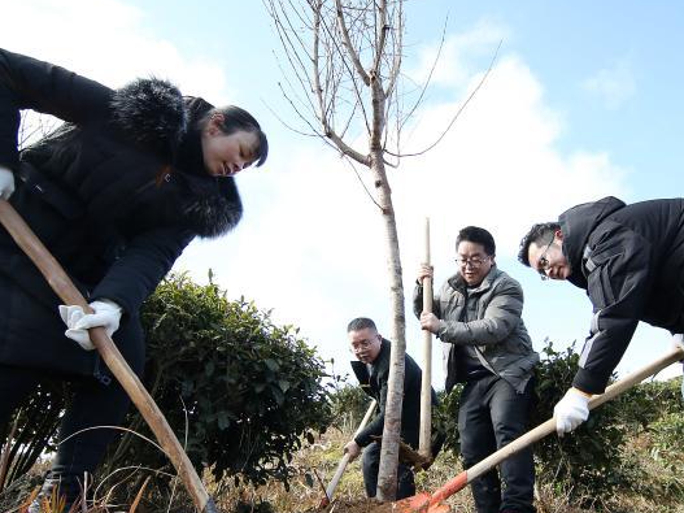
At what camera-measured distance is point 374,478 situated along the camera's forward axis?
495 cm

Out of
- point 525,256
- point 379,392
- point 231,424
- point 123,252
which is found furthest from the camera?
point 379,392

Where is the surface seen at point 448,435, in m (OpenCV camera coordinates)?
(0.93, 1.55, 4.80)

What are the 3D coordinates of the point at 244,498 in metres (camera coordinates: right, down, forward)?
(-0.72, 1.85, 4.38)

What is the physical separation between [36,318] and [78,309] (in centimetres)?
16

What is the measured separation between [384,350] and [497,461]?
2.06 meters

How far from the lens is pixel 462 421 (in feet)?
12.6

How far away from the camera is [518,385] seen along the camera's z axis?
362 cm

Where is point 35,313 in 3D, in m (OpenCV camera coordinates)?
(-1.15, 0.23, 2.35)

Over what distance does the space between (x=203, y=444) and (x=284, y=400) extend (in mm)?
590

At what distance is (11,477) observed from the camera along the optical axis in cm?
377

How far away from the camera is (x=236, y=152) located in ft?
9.26

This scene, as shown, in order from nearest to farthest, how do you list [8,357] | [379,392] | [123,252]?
1. [8,357]
2. [123,252]
3. [379,392]

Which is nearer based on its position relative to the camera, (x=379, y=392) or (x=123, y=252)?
(x=123, y=252)

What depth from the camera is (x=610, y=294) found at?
2484mm

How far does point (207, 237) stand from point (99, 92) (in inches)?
29.3

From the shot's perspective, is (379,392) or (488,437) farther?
(379,392)

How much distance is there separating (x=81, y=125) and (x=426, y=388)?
2507 mm

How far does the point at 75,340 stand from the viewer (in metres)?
2.38

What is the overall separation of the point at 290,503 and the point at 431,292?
218 centimetres

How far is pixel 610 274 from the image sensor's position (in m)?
2.48

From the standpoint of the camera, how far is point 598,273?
2546 millimetres

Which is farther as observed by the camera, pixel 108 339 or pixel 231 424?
pixel 231 424
